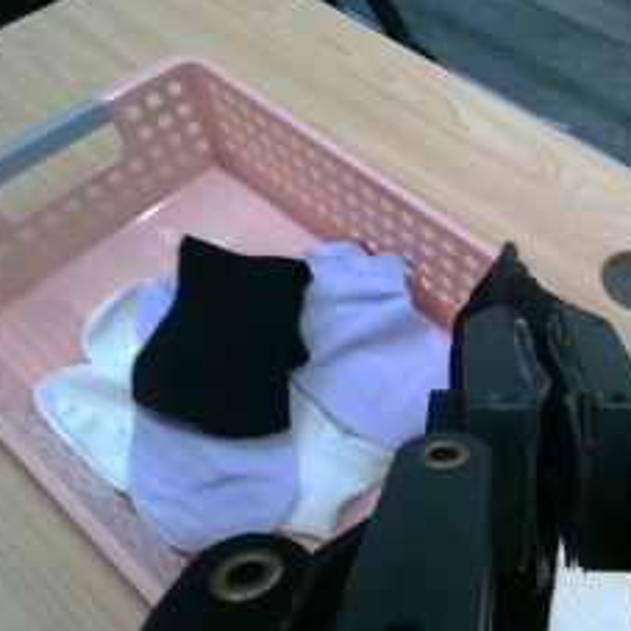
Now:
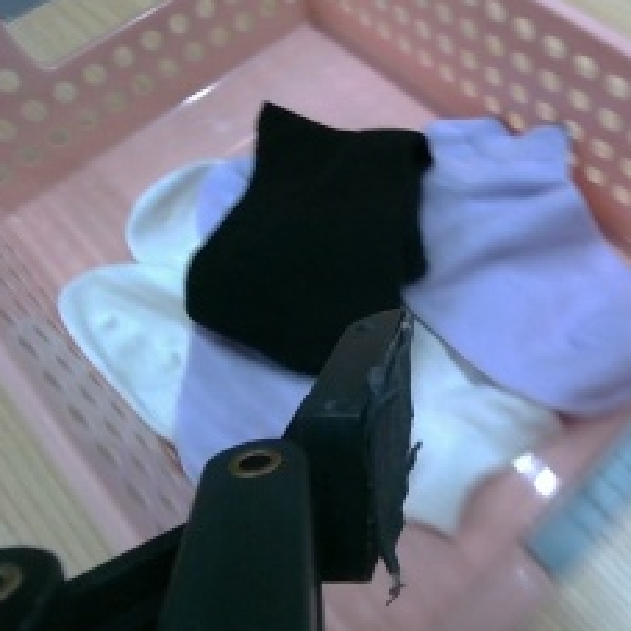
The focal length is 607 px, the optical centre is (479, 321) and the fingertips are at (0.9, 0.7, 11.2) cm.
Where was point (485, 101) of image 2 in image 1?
[350, 230]
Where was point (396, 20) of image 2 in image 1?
[282, 172]
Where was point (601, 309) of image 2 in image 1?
[431, 378]
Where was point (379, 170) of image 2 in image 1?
[271, 287]
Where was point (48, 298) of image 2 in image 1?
[22, 393]
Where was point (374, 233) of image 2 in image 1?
[268, 335]
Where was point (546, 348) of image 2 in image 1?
[393, 407]
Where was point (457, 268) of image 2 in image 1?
[329, 354]
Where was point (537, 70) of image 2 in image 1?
[379, 217]
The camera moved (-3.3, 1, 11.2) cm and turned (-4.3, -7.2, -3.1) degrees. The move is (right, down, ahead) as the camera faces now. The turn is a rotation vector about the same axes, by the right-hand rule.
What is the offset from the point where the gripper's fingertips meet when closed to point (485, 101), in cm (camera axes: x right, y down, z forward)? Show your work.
Same point in image 1: (350, 230)
Lens distortion: small
Corrected for the turn = (350, 230) rotated by (4.3, 7.2, 3.1) degrees = (433, 180)
Disparity in y = 180 - 101 = 79 px
Pixels from centre = 180 - 321 = -141 px
Depth = (focal length * move down - pixels from centre * move ahead) / disparity = (607 * 1 - (-141) * 11.2) / 79 = (607 - (-1579.2)) / 79 = 2186.2 / 79 = 27.7 cm
Right of the camera = (x - centre x) * depth / focal length = (485 - 479) * 27.7 / 607 = 0.3 cm
Down from the camera = (y - centre y) * depth / focal length = (101 - 321) * 27.7 / 607 = -10.0 cm
Offset = (right, down, depth) - fingertips = (0.3, -10.0, 27.7) - (0.9, 0.7, 11.2) = (-0.6, -10.7, 16.5) cm
If I closed now, would that point be between the fingertips? no
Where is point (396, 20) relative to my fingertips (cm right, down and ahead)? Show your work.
Same point in image 1: (282, 172)
Lens distortion: small
Corrected for the turn = (282, 172) rotated by (4.3, 7.2, 3.1) degrees = (369, 120)
Disparity in y = 120 - 20 = 100 px
Pixels from centre = 120 - 321 = -201 px
Depth = (focal length * move down - pixels from centre * move ahead) / disparity = (607 * 1 - (-201) * 11.2) / 100 = (607 - (-2251.2)) / 100 = 2858.2 / 100 = 28.6 cm
Right of the camera = (x - centre x) * depth / focal length = (396 - 479) * 28.6 / 607 = -3.9 cm
Down from the camera = (y - centre y) * depth / focal length = (20 - 321) * 28.6 / 607 = -14.2 cm
Offset = (right, down, depth) - fingertips = (-3.9, -14.2, 28.6) - (0.9, 0.7, 11.2) = (-4.8, -14.9, 17.4) cm
If I closed now, would that point be between the fingertips? no
